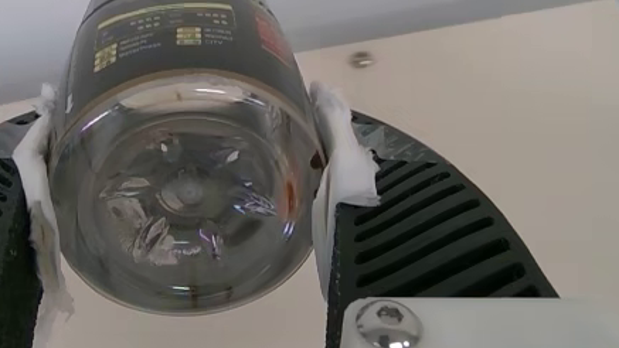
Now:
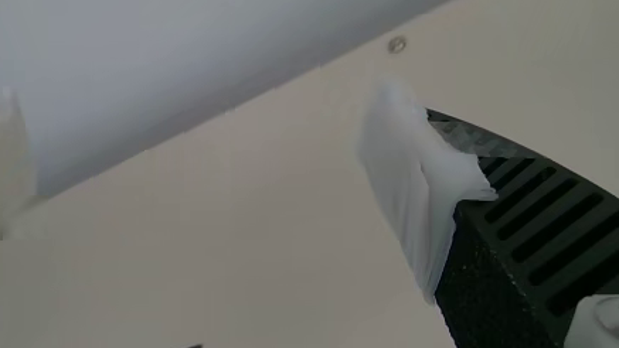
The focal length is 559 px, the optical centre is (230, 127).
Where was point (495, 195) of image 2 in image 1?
on the gripper
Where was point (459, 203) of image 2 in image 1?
on the gripper
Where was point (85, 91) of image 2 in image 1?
out of view
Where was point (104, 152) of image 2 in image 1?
out of view
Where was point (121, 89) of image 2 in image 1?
[25, 18]
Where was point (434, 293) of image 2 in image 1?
on the gripper
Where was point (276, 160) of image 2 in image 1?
hidden
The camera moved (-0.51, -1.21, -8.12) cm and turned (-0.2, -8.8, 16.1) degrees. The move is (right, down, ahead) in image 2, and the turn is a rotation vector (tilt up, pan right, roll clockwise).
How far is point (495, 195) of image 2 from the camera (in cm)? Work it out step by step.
Same point in image 1: it moves with the camera, so can't triangulate
Depth ≈ 8.2 cm
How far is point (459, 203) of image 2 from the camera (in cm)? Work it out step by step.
Same point in image 1: it moves with the camera, so can't triangulate
Depth ≈ 8.4 cm
